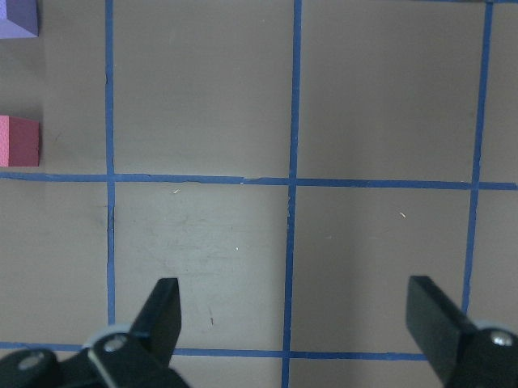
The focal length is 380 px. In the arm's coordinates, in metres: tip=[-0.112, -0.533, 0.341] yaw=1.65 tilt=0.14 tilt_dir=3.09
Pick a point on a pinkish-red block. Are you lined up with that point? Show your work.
Pinkish-red block: pixel (19, 132)
Spot straight below the gripper: (276, 204)
Error right in the image ≈ -0.311 m
Error up in the image ≈ 0.095 m
Image right, in the arm's axes = (cos(yaw), sin(yaw)) = (cos(1.65), sin(1.65)) = (-0.079, 0.997)
Image up, in the arm's axes = (-sin(yaw), cos(yaw)) = (-0.997, -0.079)
Move = error right × image right + error up × image up = -0.311 × (-0.079, 0.997) + 0.095 × (-0.997, -0.079) = (-0.070, -0.318) m
Goal = tip + move = (-0.112, -0.533) + (-0.070, -0.318) = (-0.182, -0.851) m
Distance to move = √((-0.070)² + (-0.318)²) = 0.326 m
Lined up (within 0.02 m)? 0.326 ≥ 0.02, so no
